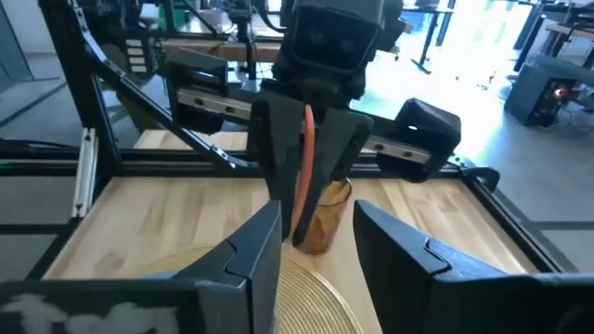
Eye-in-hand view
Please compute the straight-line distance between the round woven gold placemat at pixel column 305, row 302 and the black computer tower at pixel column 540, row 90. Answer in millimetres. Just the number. 3362
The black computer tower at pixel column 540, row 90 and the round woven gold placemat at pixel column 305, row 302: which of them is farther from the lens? black computer tower
